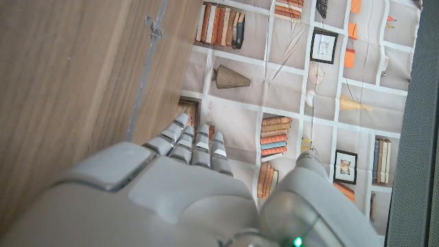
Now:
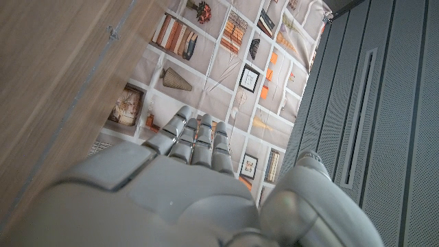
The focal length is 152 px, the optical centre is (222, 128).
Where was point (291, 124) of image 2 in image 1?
[404, 93]
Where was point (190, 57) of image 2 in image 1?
[241, 45]
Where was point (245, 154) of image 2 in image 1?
[337, 151]
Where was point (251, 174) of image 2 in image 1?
[350, 177]
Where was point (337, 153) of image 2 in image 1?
out of view
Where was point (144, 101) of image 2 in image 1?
[201, 112]
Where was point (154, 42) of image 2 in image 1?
[199, 40]
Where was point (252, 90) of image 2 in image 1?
[331, 61]
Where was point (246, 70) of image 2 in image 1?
[317, 36]
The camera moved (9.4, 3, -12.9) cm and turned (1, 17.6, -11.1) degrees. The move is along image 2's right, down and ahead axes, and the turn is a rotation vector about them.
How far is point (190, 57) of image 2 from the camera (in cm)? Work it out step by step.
In image 1: (241, 45)
Lens distortion: small, but non-square pixels can throw off triangulation
Depth ≈ 67.7 cm
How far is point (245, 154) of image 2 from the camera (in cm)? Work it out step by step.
In image 1: (337, 151)
Lens distortion: small
With the camera's turn undone = (337, 151) rotated by (-1, -17.6, 11.1) degrees = (271, 165)
Parallax in x = 271 − 245 = 26 px
Pixels from centre = 271 − 222 = 49 px
Depth = (focal length × move right − pixels from centre × move ahead) / parallax = (152 × 9.4 − 49 × (-12.9)) / 26 = (1428.8 − (-632.1)) / 26 = 2060.9 / 26 = 79.3 cm
